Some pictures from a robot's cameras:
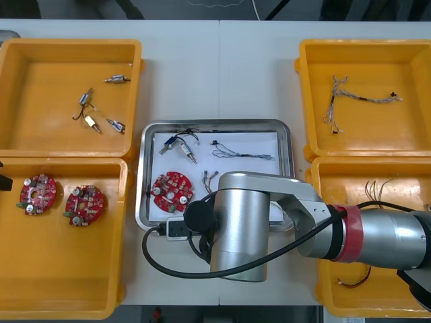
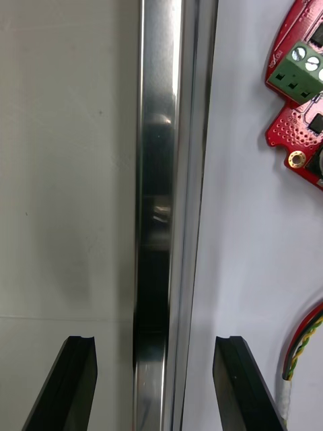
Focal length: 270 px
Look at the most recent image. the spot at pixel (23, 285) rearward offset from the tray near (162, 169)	4.0 centimeters.
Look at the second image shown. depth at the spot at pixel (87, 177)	10.4 centimeters.
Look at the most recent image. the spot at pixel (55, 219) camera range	10.8 centimeters.
